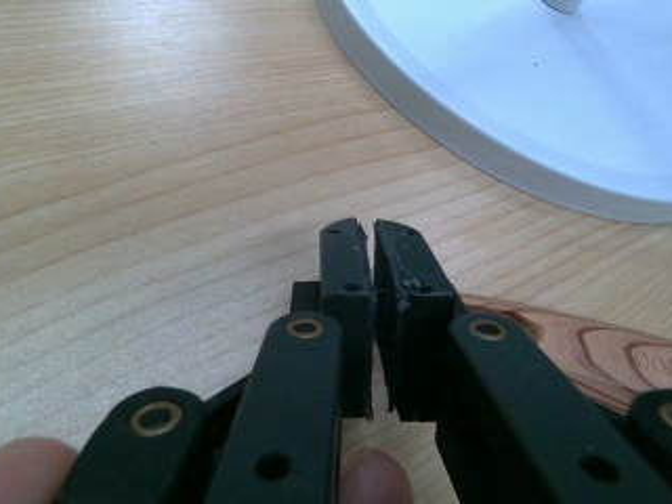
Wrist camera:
(1) Please estimate how far the surface at 120,353 lies from the surface at 244,211.
Solution: About 0.045 meters.
(2) Of the surface at 263,360 and the surface at 120,353, which has the smaller depth?
Solution: Going with the surface at 263,360.
(3) Is the surface at 244,211 less than 0.05 meters out from the lens?
Solution: No
(4) Compute the norm of the vector from the surface at 263,360 to the surface at 206,332.
Solution: My estimate is 0.041 meters.
(5) What's the camera's distance to the surface at 66,171?
Solution: Approximately 0.108 meters.
(6) Give me the direct distance from the surface at 127,238 to the surface at 66,171.
Solution: My estimate is 0.024 meters.
(7) The surface at 206,332 — depth?
Solution: Roughly 0.099 meters from the viewpoint.
(8) Give the depth of the surface at 127,238 relative to the camera.
Solution: About 0.104 meters.
